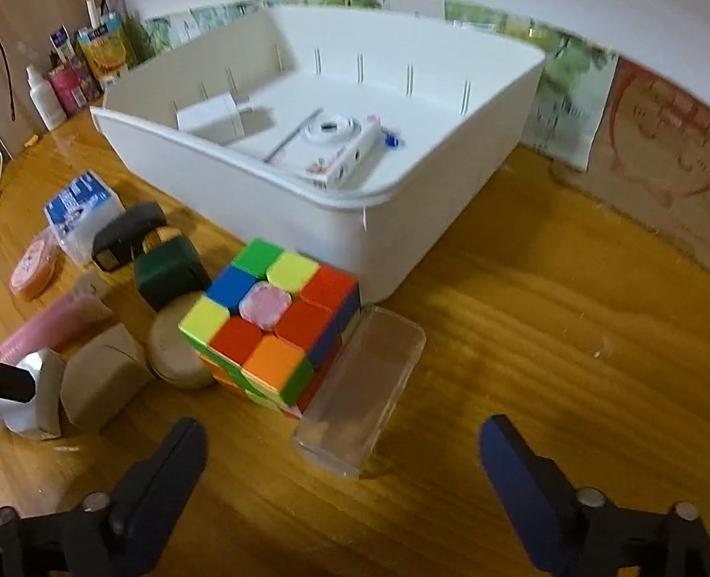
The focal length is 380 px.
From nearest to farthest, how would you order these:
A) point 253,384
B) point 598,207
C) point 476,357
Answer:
point 253,384 < point 476,357 < point 598,207

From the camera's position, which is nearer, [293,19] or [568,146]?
[568,146]

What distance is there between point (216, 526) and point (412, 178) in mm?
171

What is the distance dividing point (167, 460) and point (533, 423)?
15.7cm

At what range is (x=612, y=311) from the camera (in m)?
0.191

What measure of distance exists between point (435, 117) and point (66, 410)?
1.157 ft

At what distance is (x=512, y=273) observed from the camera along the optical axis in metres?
0.210

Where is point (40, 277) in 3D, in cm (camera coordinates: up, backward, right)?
(1.5, -22.9, -25.5)

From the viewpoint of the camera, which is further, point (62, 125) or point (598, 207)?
point (62, 125)

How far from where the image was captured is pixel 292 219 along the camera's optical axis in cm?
15.6

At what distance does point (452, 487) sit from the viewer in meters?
0.146

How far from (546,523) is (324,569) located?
111mm

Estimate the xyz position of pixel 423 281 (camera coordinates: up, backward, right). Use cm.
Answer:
(0.4, -21.0, 3.8)

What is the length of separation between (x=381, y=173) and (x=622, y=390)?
21.3cm

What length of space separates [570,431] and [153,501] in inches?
6.99

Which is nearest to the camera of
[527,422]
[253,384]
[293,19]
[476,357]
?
[253,384]

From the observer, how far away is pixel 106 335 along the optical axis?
0.176 metres

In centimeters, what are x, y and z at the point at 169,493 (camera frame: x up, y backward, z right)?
(-4.9, -7.4, -4.5)

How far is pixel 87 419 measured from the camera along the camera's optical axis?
155mm

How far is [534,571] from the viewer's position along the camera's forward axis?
0.118 m

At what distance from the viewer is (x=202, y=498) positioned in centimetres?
14.7

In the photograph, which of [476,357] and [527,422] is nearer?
[527,422]

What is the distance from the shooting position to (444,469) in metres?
0.151
